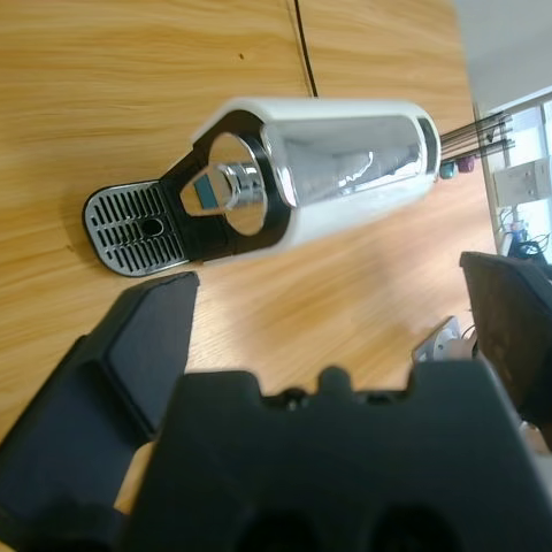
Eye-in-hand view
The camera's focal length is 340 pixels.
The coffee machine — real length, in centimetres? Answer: 32.2 cm
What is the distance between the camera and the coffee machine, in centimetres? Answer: 22.0 cm
